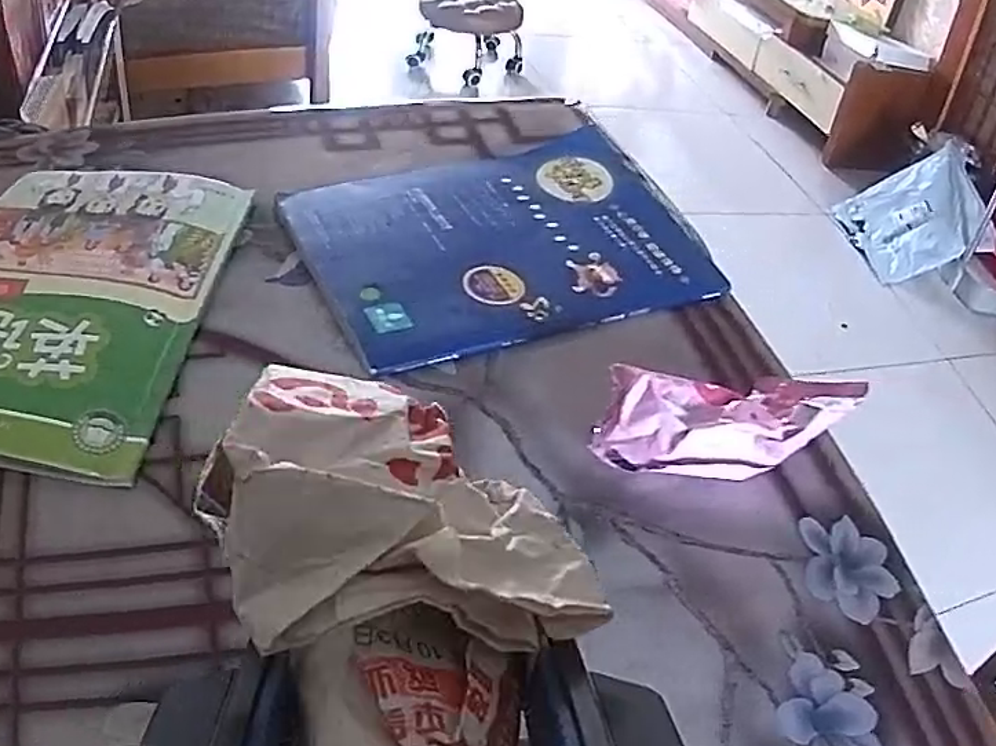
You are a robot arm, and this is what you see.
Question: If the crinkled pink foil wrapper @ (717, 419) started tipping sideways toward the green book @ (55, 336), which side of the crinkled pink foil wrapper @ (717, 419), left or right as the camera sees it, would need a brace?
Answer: Left.

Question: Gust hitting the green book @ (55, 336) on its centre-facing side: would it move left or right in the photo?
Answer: Left.

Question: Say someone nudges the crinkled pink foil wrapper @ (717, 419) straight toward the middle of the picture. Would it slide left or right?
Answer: Left.

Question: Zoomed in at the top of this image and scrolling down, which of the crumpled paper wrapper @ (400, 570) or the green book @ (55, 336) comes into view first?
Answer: The green book.

